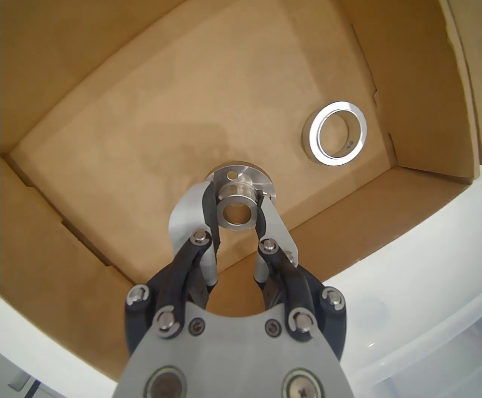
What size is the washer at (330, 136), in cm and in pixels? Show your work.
True span ≈ 5.2 cm
Edges: (304, 149), (365, 120)
Span in the image = √((365 - 304)² + (149 - 120)²) = 68 px
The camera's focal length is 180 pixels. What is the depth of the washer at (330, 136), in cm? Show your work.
Distance from the camera = focal length · true span / span in the image = 180 · 5.2 / 68 = 13.8 cm
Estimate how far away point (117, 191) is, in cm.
15.3
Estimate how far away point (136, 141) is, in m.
0.143
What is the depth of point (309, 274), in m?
0.085
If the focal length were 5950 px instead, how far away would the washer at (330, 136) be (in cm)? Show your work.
Distance from the camera = focal length · true span / span in the image = 5950 · 5.2 / 68 = 455.0 cm
